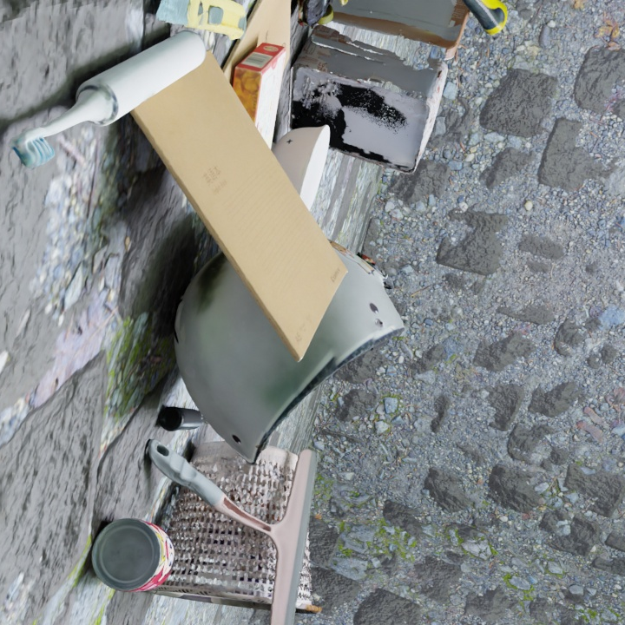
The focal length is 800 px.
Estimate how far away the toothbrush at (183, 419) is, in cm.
93.1
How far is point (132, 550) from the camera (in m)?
0.743
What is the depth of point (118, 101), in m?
0.449
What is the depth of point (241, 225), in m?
0.578
